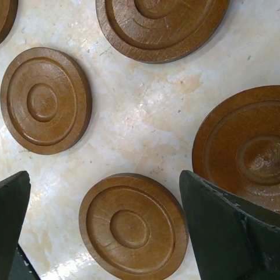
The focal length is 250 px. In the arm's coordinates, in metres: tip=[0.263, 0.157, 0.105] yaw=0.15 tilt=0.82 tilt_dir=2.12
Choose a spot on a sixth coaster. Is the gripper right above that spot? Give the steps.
Sixth coaster: at (275, 150)
Going straight down, the gripper lands at: (144, 152)
Offset right in the picture ≈ 0.103 m
Offset up in the picture ≈ 0.010 m
Picture right, in the arm's axes = (cos(yaw), sin(yaw)) = (cos(0.15), sin(0.15)) = (0.989, 0.149)
Picture up, in the arm's axes = (-sin(yaw), cos(yaw)) = (-0.149, 0.989)
Move = offset right × picture right + offset up × picture up = 0.103 × (0.989, 0.149) + 0.010 × (-0.149, 0.989) = (0.100, 0.025) m
Target = tip + move = (0.263, 0.157) + (0.100, 0.025) = (0.363, 0.182) m
Distance to move = √(0.100² + 0.025²) = 0.103 m
Lined up (within 0.02 m)? 0.103 ≥ 0.02, so no
